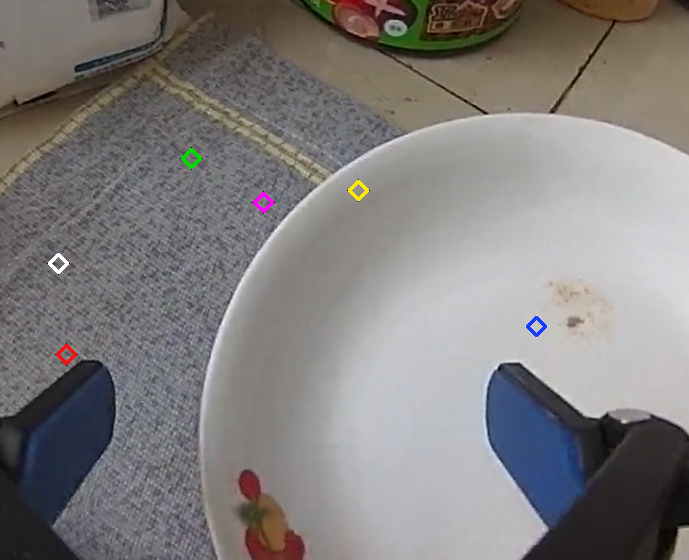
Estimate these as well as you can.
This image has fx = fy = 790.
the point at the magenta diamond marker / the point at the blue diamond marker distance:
88 mm.
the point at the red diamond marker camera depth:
208 mm.
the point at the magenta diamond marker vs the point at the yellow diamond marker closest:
The point at the yellow diamond marker.
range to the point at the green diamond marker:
241 mm.
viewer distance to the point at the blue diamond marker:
220 mm.
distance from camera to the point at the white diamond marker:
220 mm.
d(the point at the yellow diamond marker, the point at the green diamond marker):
66 mm.
